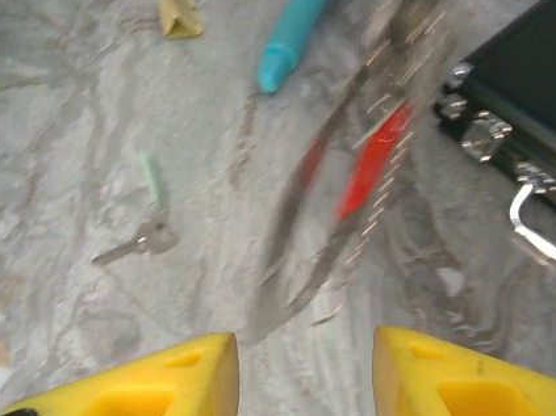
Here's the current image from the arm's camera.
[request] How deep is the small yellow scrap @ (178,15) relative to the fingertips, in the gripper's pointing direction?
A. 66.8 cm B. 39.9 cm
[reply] B
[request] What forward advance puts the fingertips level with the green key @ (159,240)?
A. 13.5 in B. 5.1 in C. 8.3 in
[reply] C
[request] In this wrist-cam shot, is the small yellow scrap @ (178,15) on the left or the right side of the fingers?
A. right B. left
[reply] B
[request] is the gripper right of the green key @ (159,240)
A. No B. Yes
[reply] B
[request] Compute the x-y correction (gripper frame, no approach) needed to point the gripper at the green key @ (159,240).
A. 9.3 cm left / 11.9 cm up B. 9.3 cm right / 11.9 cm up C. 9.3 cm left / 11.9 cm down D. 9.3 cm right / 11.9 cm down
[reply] C
